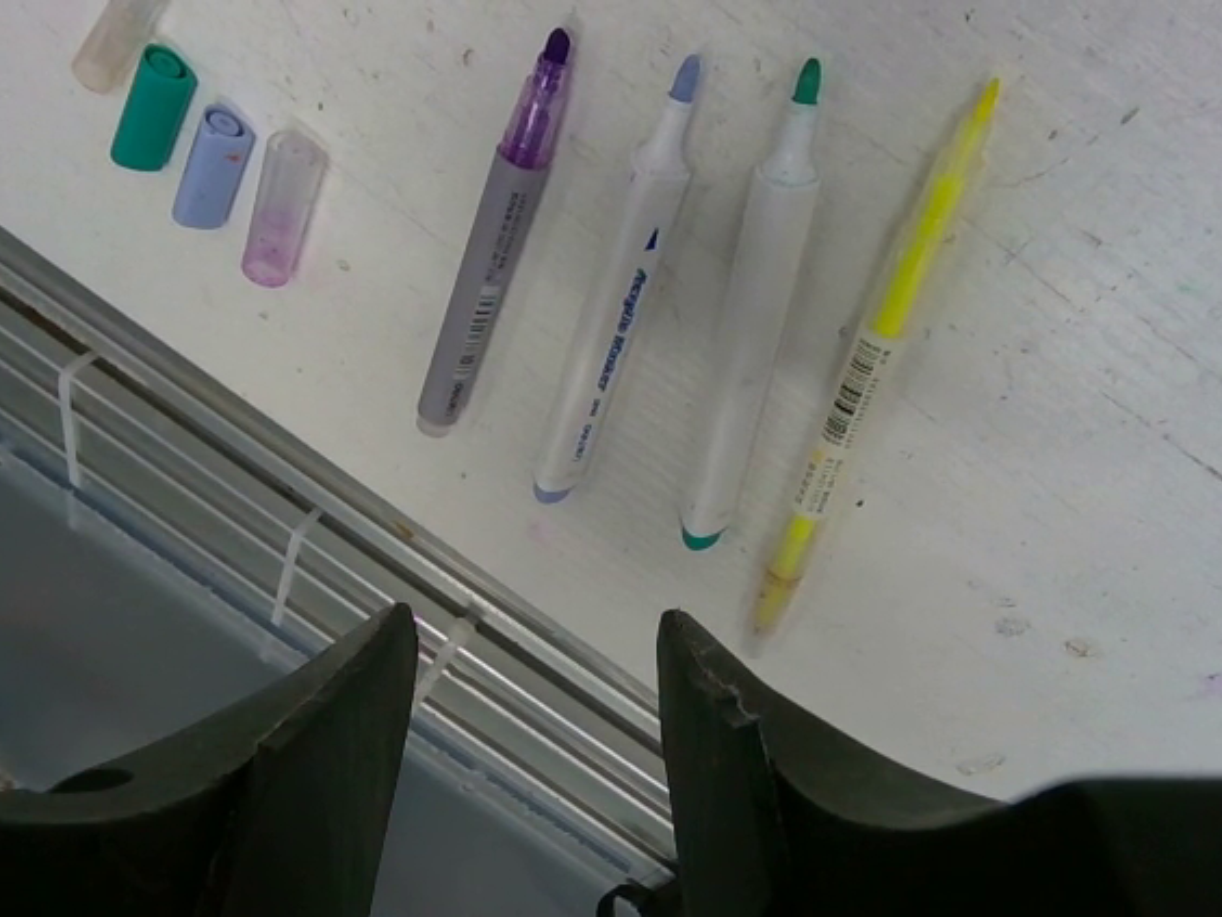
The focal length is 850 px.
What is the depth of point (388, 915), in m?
0.51
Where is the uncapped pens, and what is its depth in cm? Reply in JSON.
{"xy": [622, 282], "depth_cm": 17.9}
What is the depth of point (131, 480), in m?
0.33
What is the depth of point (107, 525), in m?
0.36
